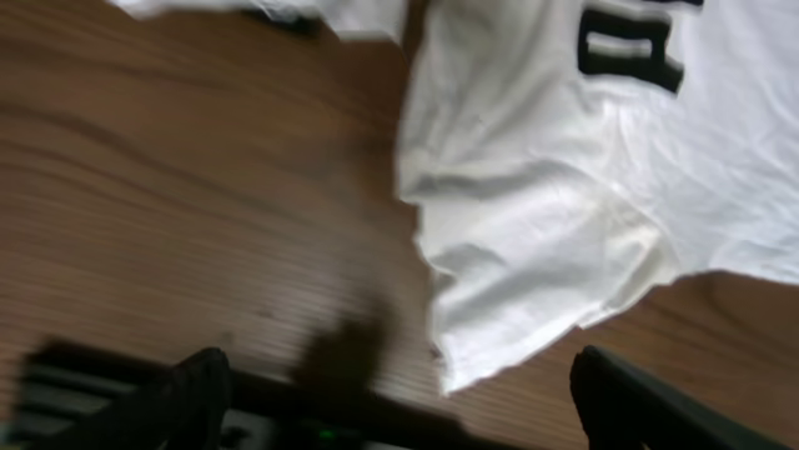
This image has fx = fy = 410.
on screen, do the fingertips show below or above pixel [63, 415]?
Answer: above
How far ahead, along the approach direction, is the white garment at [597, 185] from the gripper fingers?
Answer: 20.2 centimetres
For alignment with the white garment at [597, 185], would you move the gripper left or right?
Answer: right
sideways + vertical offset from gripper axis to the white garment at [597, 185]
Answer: 14.0 centimetres right; 2.9 centimetres down
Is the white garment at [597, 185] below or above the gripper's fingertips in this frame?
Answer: above
